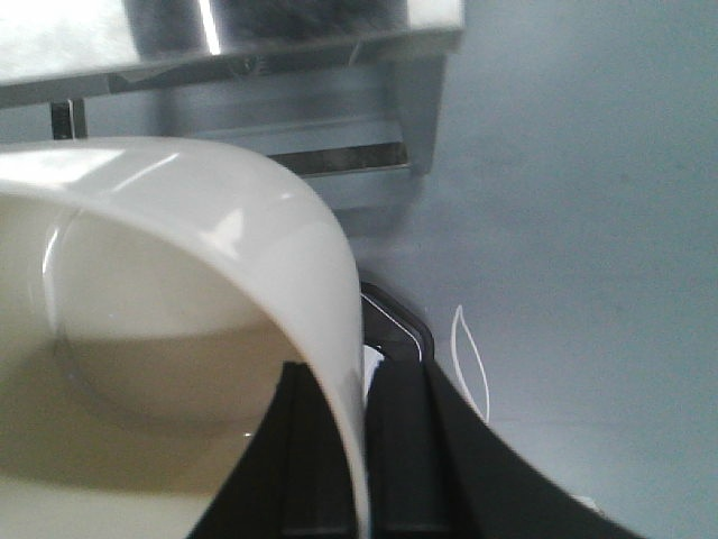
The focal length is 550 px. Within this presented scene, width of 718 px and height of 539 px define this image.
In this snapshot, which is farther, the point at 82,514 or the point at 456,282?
the point at 456,282

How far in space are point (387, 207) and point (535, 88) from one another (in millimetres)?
353

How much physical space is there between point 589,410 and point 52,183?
103.1cm

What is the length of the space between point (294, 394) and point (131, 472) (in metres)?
0.097

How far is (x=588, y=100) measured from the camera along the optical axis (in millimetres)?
1011

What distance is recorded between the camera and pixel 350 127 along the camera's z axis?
1.312 m

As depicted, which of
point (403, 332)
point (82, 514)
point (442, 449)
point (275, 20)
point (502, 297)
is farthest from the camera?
point (403, 332)

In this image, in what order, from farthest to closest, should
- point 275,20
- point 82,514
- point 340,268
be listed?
point 275,20
point 82,514
point 340,268

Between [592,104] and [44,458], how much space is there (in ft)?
3.414

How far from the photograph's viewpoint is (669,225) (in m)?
1.005

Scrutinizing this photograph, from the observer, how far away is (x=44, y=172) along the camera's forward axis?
3.61 inches

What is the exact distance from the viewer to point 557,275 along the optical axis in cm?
100.9

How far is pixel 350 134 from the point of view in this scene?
1371 millimetres

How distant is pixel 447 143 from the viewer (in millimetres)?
1079

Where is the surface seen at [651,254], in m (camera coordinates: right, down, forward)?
(0.525, 0.005, 1.002)

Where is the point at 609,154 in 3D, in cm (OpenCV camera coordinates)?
(44.8, -17.3, 99.7)

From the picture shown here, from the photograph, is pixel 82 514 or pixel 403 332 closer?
pixel 82 514

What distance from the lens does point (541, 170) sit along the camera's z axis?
0.973 m

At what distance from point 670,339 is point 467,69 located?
2.065 feet

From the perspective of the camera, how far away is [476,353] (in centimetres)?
100.1

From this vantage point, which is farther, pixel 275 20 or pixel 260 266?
pixel 275 20

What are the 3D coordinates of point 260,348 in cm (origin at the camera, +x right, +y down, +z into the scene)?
(-3.2, 3.2, 18.3)

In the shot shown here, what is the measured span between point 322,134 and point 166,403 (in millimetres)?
1185
